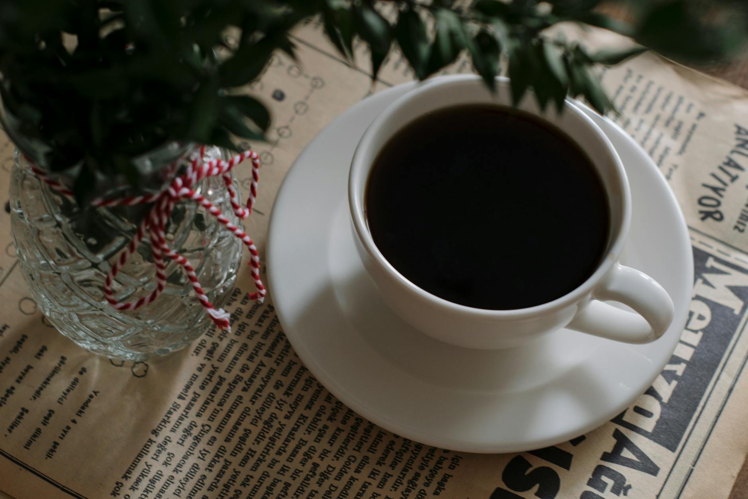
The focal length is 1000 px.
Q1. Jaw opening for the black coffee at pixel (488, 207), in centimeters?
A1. It's about 8.8 centimeters across.

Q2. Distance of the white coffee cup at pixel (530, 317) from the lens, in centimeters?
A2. Close to 32.1 centimeters.

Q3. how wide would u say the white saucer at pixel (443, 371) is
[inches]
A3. Looks like 5.7 inches.

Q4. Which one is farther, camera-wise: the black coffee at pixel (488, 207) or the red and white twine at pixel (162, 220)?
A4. The black coffee is the farther one.

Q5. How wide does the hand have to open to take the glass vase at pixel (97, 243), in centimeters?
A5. It measures about 7.4 centimeters.

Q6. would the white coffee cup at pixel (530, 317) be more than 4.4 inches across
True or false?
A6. False

